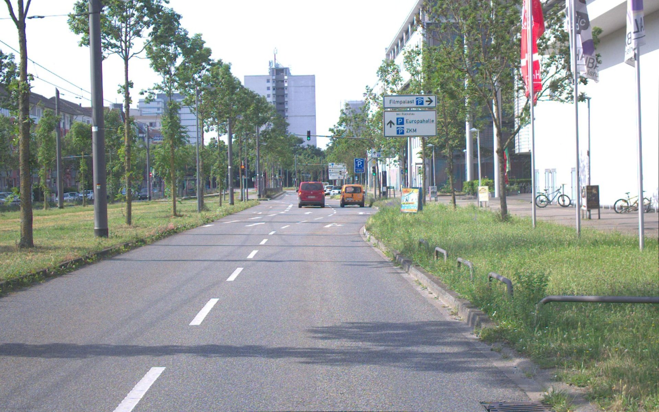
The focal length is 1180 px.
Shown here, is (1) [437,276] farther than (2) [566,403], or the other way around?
(1) [437,276]

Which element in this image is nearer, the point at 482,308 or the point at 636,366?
the point at 636,366

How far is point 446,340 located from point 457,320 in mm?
1926

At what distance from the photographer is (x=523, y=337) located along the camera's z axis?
10.9m

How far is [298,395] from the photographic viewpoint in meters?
8.79

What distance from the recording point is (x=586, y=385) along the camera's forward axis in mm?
8618

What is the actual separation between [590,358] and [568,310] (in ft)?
10.1

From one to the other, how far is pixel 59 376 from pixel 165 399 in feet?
4.75

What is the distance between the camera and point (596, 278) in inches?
610

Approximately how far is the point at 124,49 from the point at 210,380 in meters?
28.3

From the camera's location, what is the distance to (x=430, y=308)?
1504 cm

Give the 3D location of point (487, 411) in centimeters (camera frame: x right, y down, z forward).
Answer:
(112, 146, 820)

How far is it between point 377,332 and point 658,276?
5.03 metres

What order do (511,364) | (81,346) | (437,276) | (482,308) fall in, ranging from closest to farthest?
(511,364) < (81,346) < (482,308) < (437,276)

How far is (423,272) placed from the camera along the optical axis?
19899 millimetres

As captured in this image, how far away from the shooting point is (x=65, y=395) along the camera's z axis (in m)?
8.73

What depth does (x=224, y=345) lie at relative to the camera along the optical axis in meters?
11.2

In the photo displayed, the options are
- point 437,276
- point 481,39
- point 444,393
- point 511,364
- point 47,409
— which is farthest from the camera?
point 481,39

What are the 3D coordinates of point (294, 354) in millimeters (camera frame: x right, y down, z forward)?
(-301, 1396, 10802)

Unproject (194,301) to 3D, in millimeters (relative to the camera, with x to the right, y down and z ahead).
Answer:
(-1777, 1323, 15779)

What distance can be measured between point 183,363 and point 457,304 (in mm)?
5442

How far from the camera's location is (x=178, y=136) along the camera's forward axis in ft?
163

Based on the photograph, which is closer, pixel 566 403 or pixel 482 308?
pixel 566 403
